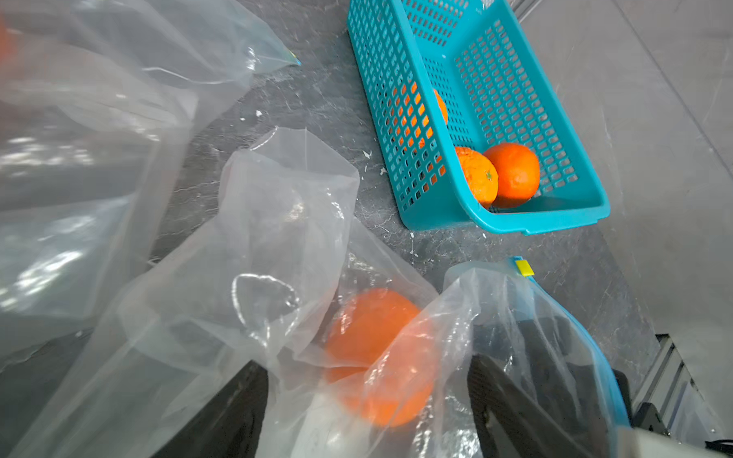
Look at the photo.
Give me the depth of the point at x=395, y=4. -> About 9.2 inches
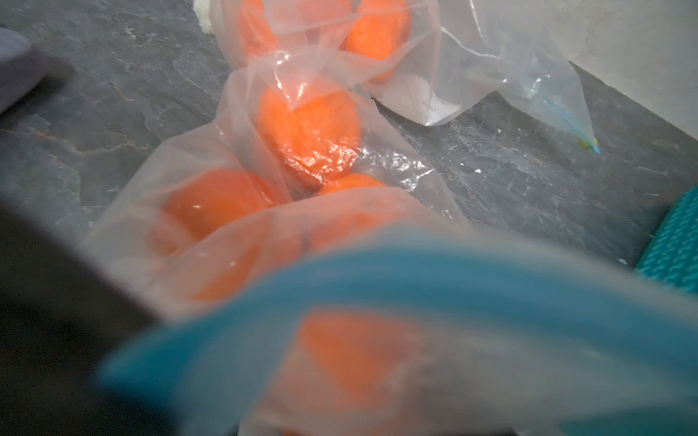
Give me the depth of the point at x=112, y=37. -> About 10.2 inches
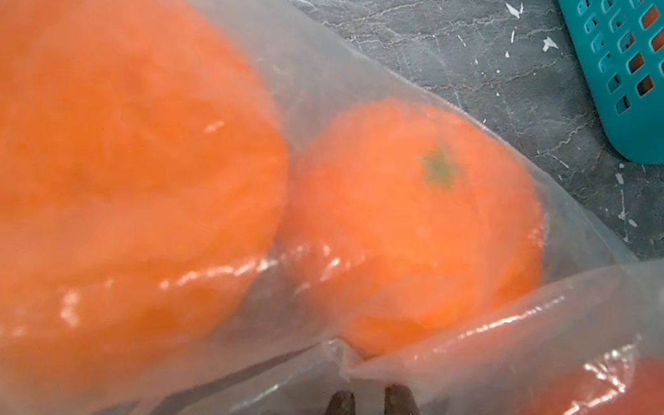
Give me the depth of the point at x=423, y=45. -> About 7.1 inches
